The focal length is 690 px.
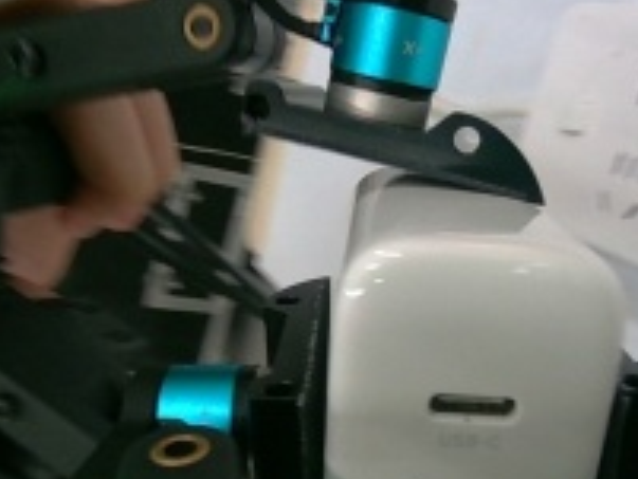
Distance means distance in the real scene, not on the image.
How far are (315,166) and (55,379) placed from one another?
37.7 centimetres

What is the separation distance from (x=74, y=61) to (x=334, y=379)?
0.07 meters

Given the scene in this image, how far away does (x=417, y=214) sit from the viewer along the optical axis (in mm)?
80

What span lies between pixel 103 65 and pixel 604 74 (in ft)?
0.66

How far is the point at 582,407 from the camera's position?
7.4 cm

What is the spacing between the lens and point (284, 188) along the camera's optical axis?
1.737 feet

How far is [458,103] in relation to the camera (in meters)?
0.37

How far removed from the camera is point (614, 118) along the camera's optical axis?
24.3cm

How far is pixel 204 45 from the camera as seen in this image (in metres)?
0.10

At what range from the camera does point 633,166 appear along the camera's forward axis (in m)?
0.23

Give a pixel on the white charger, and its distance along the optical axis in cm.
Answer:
(471,455), 7.6 cm

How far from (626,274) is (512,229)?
0.17 m

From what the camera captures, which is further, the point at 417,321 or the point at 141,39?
the point at 141,39

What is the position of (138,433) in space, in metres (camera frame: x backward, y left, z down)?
(-0.081, 0.021, 0.023)

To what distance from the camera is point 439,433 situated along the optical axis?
0.248 feet

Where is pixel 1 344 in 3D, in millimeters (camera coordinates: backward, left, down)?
(-125, 56, 19)

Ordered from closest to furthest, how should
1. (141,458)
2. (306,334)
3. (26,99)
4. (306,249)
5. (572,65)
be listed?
(141,458)
(306,334)
(26,99)
(572,65)
(306,249)

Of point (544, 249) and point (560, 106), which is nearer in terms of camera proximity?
point (544, 249)
